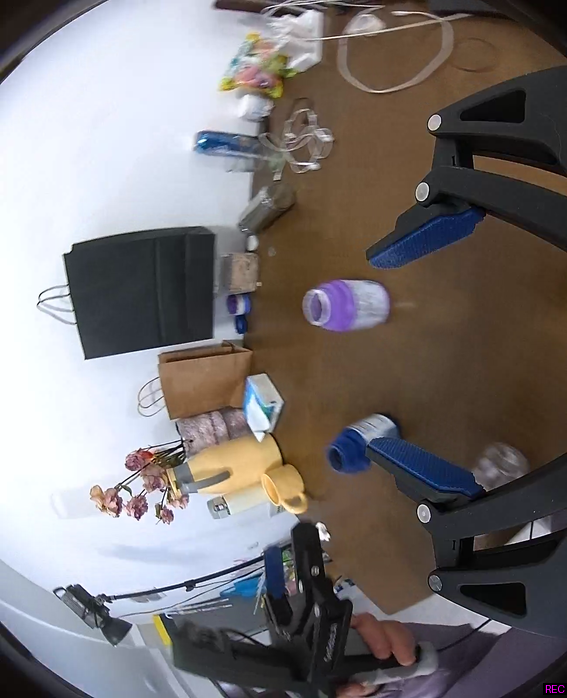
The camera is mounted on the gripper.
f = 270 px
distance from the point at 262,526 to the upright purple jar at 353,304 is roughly 1606 mm
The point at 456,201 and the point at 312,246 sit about 407 mm from each other.
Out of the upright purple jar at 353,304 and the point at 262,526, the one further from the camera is the point at 262,526.
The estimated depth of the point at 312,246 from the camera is 442 mm.
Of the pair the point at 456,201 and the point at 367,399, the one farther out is the point at 367,399.
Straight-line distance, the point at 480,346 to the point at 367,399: 196 mm.
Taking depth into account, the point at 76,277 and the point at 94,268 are 46 mm apart.
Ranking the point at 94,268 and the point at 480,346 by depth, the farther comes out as the point at 94,268.
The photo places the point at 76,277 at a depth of 377 mm.
